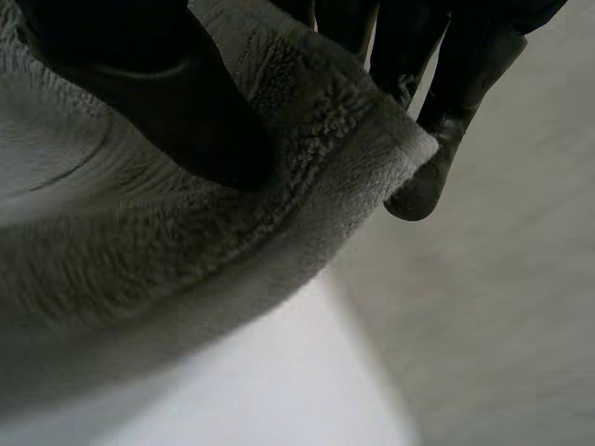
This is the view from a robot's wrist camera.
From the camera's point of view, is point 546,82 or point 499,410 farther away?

I think point 499,410.

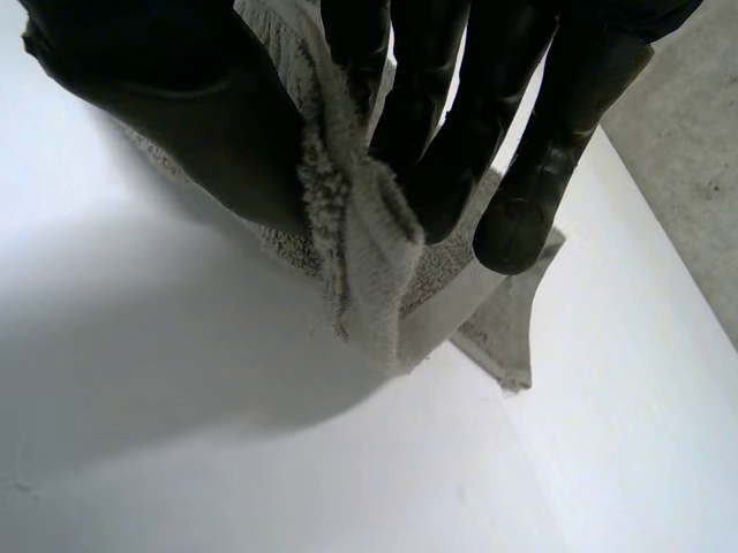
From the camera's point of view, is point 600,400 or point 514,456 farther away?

I think point 600,400.

